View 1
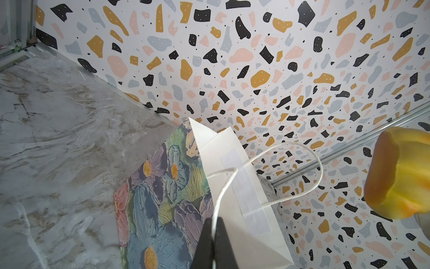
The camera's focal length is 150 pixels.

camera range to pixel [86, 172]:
31 centimeters
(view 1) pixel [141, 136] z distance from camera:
46 centimeters
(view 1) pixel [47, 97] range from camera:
34 centimeters
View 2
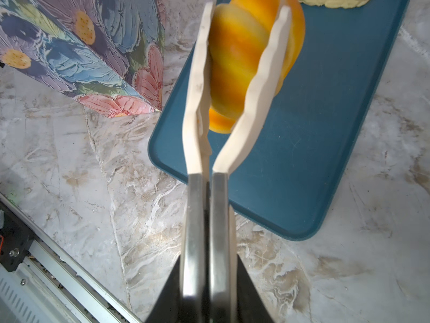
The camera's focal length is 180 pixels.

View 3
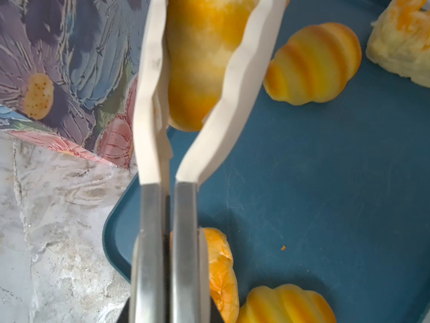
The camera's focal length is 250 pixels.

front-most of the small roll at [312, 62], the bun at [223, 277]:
the bun
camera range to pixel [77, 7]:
14 centimeters
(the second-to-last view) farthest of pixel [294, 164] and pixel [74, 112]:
pixel [74, 112]
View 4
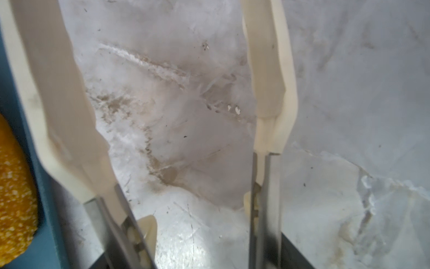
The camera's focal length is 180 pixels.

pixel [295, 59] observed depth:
13 centimeters
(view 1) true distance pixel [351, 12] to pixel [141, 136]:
66 centimeters
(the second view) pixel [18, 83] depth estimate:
41 centimeters
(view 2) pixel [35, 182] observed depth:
35 centimeters
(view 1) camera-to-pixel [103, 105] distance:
42 centimeters
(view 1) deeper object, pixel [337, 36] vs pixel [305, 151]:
pixel [305, 151]
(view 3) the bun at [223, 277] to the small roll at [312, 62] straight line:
19 centimeters
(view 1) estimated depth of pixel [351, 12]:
40 centimeters
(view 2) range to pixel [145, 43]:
27 centimeters
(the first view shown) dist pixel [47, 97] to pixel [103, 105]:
11 centimeters
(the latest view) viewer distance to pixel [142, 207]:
13 centimeters
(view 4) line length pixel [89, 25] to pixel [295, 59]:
15 centimeters
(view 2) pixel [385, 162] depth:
24 centimeters
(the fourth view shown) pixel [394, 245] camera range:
13 centimeters
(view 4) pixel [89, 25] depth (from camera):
12 centimeters
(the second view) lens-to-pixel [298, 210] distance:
24 centimeters
